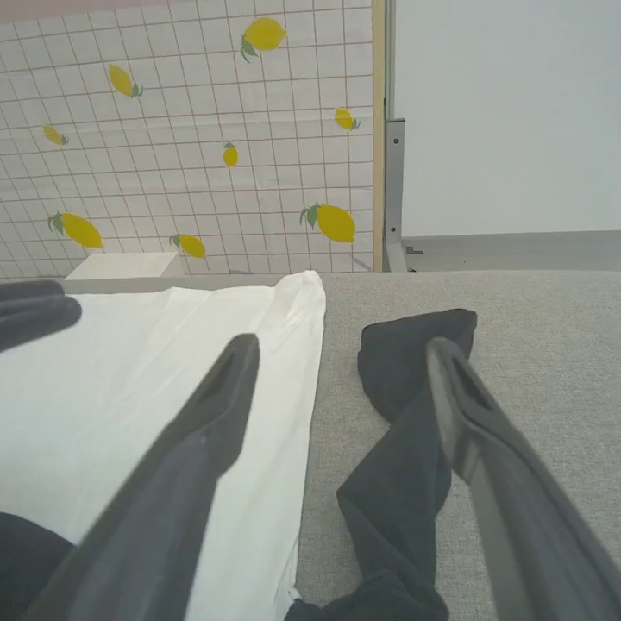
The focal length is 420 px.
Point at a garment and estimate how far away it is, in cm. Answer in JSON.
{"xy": [393, 382], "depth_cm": 27.4}
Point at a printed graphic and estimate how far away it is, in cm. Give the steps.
Pixel: (336, 222)
Endpoints: (308, 208), (354, 234)
Apparent size = sqrt((354 - 308)^2 + (234 - 208)^2) = 53 px
Actual size ≈ 10.9 cm
Depth = focal length * actual size / apparent size = 420 * 10.9 / 53 = 86.4 cm
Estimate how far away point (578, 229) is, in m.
1.016
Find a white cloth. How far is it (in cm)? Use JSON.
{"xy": [26, 434], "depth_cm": 27.0}
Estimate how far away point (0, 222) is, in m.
0.932
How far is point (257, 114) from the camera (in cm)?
75.4
